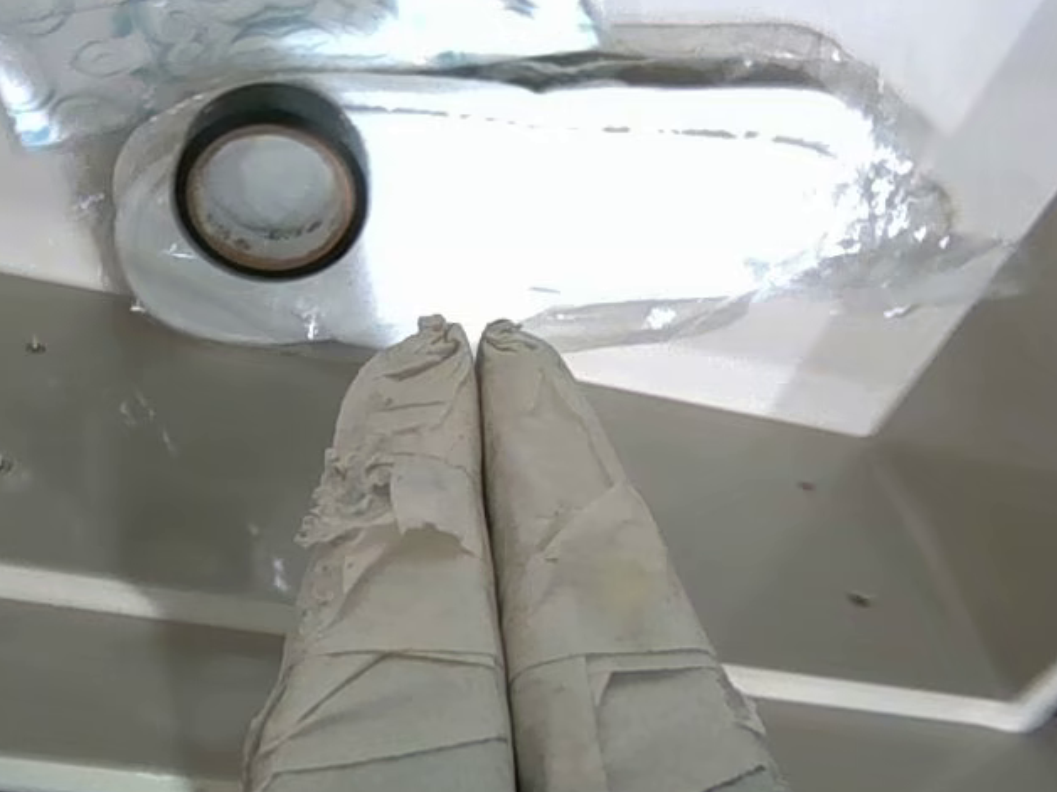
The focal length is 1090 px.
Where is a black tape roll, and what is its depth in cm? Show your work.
Pixel: (278, 110)
Edges: (270, 83), (270, 278)
Apparent size = 278 - 83 = 195 px
Real size ≈ 6.5 cm
Distance from the camera = focal length * real size / apparent size = 1090 * 6.5 / 195 = 36.3 cm
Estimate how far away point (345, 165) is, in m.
0.344
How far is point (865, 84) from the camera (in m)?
0.385
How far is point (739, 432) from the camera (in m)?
0.496
